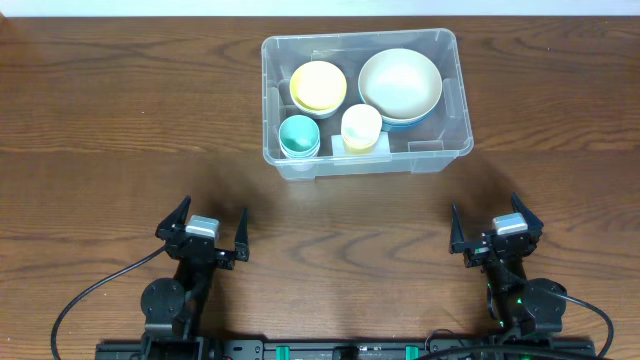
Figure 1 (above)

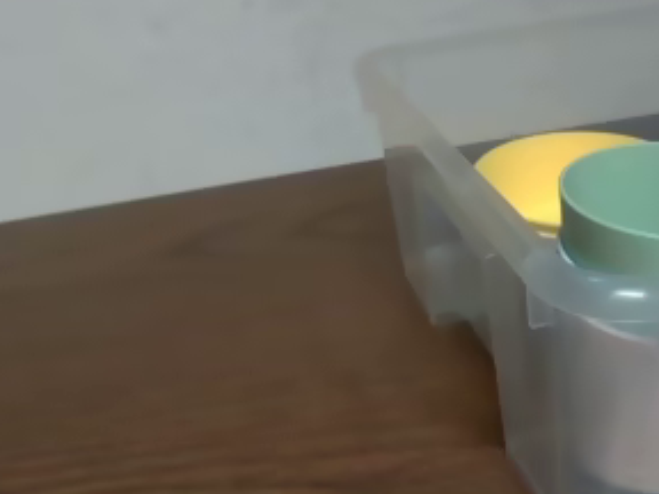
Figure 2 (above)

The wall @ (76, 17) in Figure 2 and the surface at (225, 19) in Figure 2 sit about 105 millimeters from each other.
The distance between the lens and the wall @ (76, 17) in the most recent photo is 540 millimeters.
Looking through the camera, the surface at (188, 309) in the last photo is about 460 millimeters away.
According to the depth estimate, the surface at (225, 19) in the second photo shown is 554 millimeters from the camera.
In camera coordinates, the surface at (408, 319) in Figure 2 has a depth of 427 millimeters.
